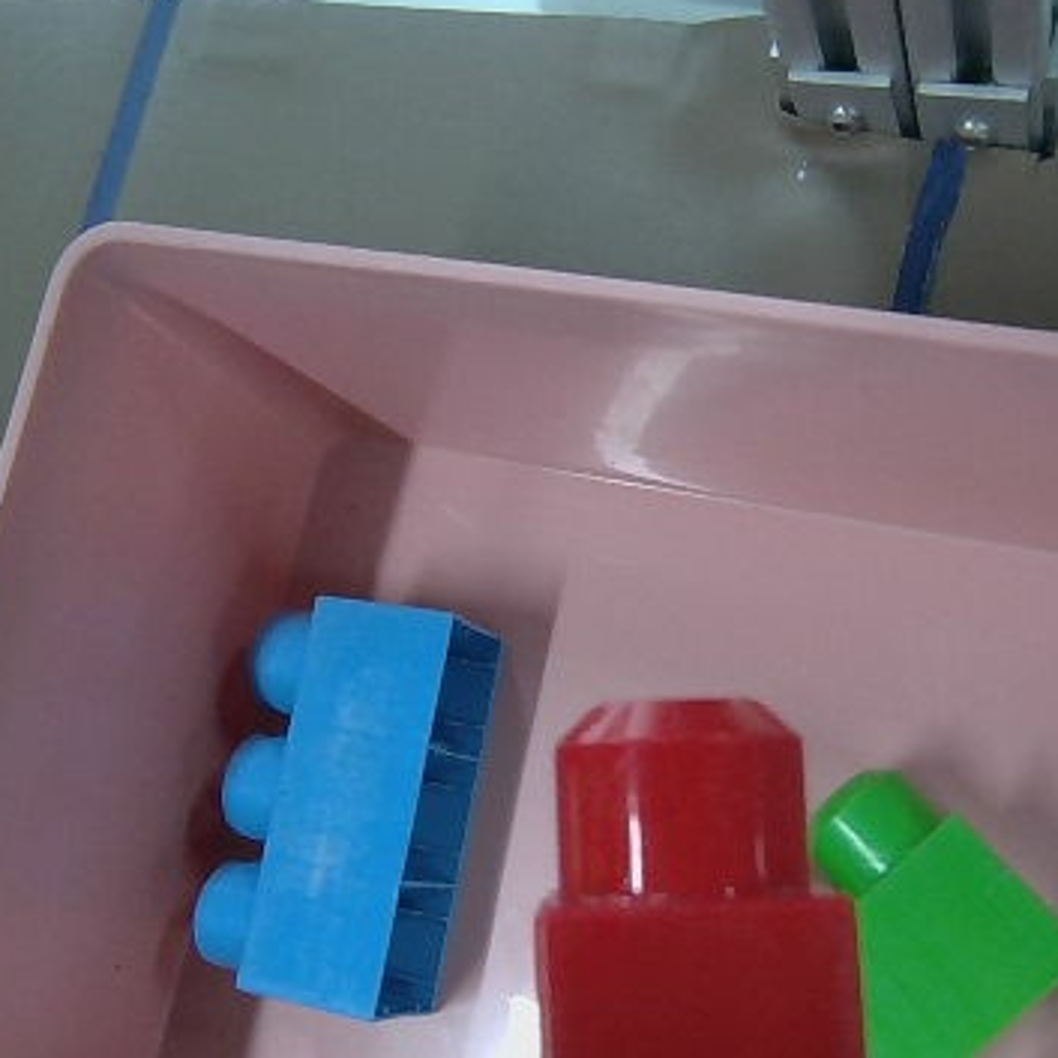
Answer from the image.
[INFO] required jaw opening for the blue block located at <355, 798>: 6.0 cm
[INFO] the blue block located at <355, 798> actual length: 9.5 cm
[INFO] the blue block located at <355, 798> depth from viewpoint: 32.9 cm
